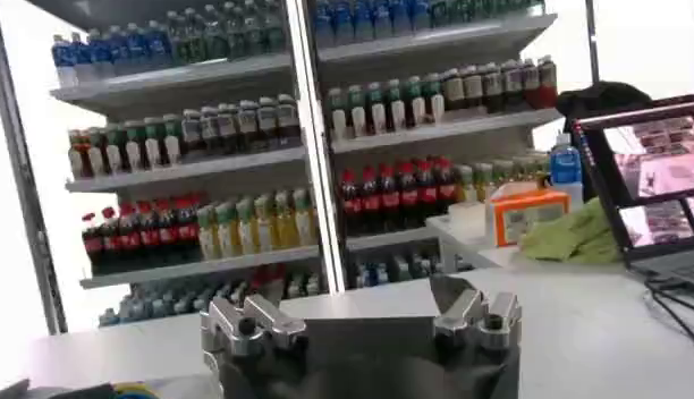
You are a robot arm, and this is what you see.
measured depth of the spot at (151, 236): 1.37 meters
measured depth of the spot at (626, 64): 1.89 meters
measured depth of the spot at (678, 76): 1.94 meters
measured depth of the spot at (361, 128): 1.39 meters
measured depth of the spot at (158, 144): 1.39 meters
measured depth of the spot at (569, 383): 0.31 meters
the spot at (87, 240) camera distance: 1.38 meters
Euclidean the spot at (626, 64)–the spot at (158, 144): 2.23 meters
